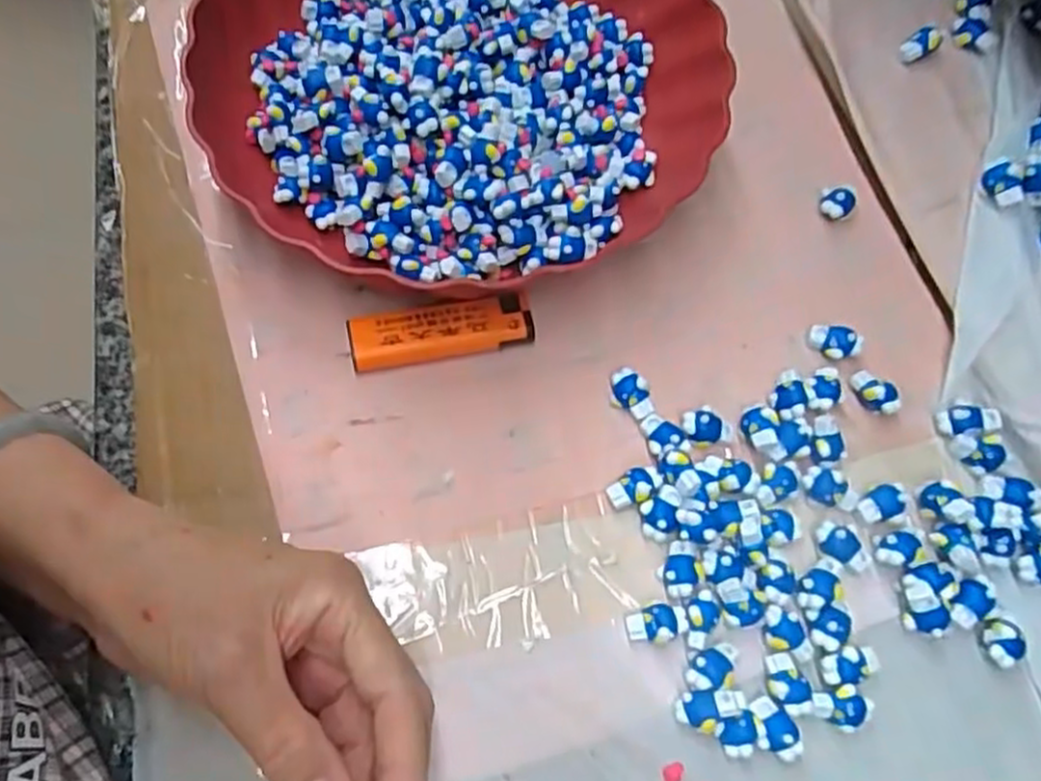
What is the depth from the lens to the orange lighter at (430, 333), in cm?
33.6
